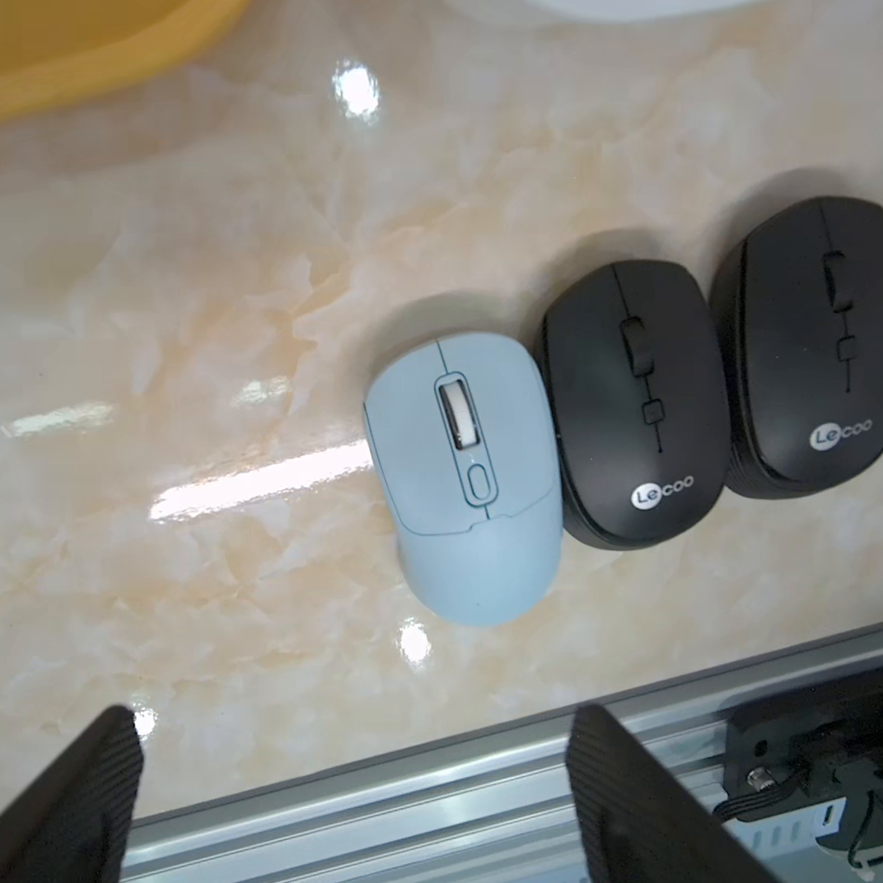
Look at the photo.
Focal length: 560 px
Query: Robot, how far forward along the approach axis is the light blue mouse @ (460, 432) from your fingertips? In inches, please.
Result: Around 3.4 in to go.
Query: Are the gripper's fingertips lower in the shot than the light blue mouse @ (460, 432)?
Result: Yes.
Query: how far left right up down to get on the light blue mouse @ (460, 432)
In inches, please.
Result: You'd go 1.2 in to the right and 0.4 in up.
